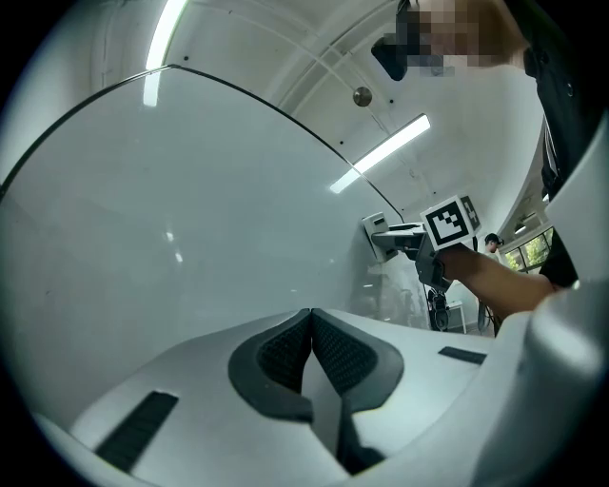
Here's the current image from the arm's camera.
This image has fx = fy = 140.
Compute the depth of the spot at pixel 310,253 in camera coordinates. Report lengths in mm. 195
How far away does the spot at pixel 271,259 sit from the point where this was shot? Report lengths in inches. 6.1
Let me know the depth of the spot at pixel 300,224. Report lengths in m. 0.204
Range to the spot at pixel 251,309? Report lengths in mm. 121
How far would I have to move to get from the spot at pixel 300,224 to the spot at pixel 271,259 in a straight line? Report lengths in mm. 73
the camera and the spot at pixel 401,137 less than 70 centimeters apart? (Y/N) N
